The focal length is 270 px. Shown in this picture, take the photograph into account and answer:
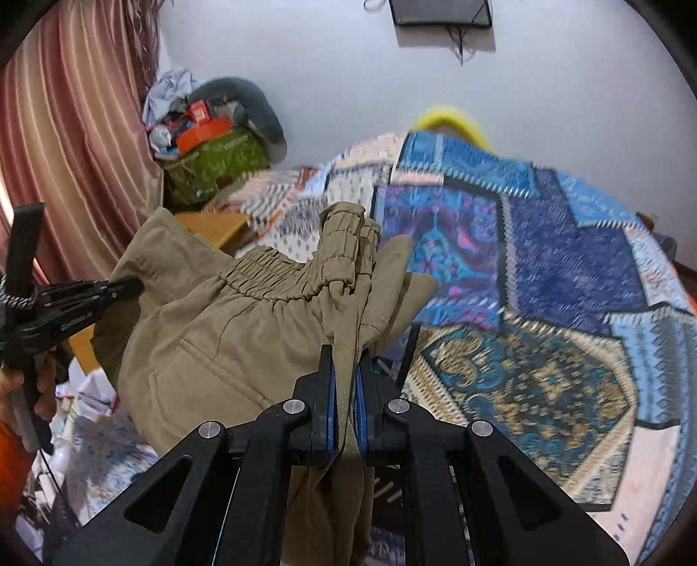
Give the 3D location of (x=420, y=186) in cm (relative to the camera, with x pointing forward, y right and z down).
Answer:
(38.1, 12.1, -15.8)

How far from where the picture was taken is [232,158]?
1178 millimetres

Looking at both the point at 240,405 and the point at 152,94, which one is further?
the point at 152,94

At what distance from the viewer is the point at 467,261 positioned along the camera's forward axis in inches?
12.24

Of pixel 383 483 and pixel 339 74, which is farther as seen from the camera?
pixel 339 74

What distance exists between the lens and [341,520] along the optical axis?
0.261 ft

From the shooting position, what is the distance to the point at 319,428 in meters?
0.070

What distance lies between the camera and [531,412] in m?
0.128

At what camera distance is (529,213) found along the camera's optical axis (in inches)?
12.83

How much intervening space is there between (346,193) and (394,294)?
0.343m

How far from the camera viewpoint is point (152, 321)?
0.612ft

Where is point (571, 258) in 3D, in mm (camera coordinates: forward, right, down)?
(253, 300, -40)

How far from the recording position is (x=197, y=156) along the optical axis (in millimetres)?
1049

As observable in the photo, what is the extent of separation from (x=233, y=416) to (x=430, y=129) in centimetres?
124.1

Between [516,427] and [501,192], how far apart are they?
0.368 m

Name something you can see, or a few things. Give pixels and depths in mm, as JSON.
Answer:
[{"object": "patchwork-quilted bed", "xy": [545, 261], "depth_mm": 273}]

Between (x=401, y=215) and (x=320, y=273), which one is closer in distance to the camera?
(x=320, y=273)

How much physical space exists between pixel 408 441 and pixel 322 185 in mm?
477
